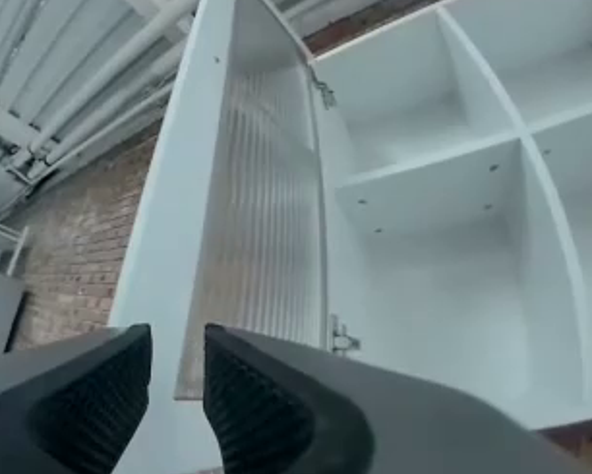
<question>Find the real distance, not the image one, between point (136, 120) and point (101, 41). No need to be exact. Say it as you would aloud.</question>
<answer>Two feet</answer>
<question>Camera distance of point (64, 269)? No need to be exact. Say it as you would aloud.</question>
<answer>Four feet</answer>
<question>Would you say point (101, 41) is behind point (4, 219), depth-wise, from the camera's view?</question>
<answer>No</answer>
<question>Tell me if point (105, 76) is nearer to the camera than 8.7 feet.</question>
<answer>Yes</answer>
